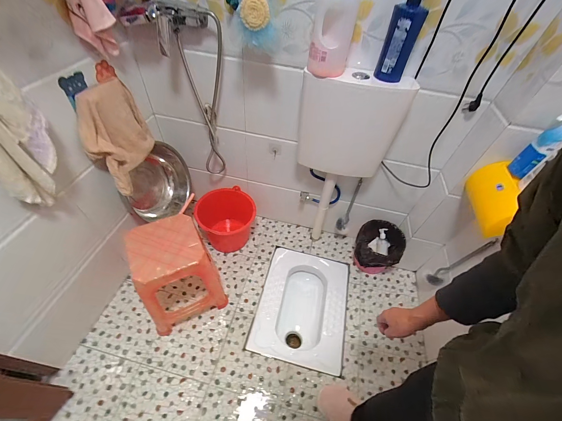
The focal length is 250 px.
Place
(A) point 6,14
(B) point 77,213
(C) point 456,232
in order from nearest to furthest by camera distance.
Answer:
(A) point 6,14
(B) point 77,213
(C) point 456,232

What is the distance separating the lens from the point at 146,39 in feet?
3.001

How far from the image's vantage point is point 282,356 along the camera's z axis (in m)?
1.085

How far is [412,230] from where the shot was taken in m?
1.214

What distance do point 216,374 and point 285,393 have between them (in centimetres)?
29.6

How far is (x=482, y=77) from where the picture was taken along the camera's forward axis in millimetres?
789

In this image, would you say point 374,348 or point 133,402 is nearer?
point 133,402

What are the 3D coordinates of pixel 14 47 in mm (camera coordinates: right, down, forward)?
(-668, -409, 616)

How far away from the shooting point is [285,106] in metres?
0.972

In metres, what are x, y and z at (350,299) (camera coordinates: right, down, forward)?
(0.361, 0.463, 1.275)

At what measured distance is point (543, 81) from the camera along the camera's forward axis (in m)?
0.664

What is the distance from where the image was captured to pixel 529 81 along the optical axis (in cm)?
70.3

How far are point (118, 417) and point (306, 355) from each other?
752 mm

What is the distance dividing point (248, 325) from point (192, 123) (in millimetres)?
993

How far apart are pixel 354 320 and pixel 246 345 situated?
536 millimetres

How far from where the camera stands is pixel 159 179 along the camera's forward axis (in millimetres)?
1194

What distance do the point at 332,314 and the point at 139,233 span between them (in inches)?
37.36

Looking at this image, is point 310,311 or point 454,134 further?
point 310,311

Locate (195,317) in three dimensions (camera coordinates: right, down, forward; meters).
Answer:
(-0.401, 0.504, 1.154)

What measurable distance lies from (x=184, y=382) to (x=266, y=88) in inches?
47.91

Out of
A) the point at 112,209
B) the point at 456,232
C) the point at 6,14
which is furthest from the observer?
the point at 456,232

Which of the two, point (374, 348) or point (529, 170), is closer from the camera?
point (529, 170)

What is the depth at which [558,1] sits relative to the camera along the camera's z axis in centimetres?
65.1
